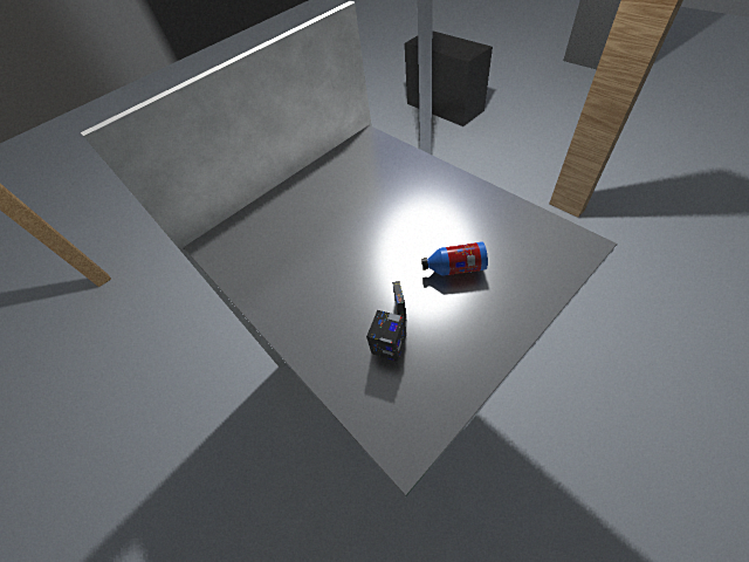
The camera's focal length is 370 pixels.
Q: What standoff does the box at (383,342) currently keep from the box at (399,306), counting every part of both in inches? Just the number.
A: 1.0
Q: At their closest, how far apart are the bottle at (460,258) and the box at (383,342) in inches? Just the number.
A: 6.3
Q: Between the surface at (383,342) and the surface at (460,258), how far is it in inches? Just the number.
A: 10.8
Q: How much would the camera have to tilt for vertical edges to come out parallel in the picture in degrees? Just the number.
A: 54
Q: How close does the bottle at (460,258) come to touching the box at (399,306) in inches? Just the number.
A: 3.2
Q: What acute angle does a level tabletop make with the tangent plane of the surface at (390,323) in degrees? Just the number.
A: 0
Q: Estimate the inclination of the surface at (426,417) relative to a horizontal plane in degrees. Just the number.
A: 0
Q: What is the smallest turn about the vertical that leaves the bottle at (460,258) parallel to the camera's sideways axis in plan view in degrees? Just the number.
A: 5
